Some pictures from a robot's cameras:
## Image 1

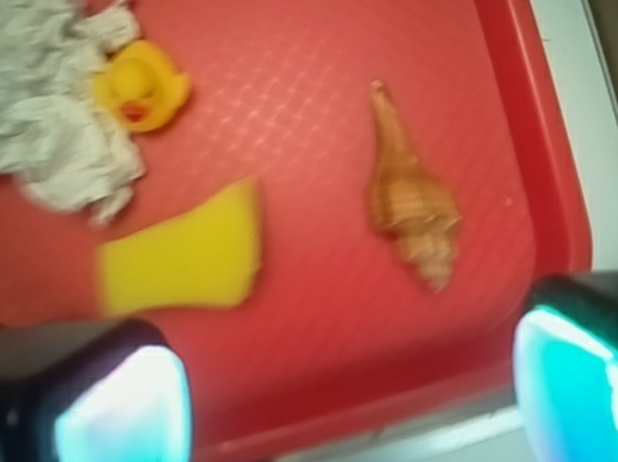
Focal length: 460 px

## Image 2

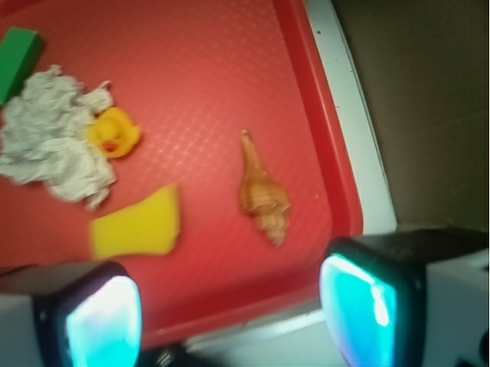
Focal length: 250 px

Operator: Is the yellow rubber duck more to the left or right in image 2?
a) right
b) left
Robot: b) left
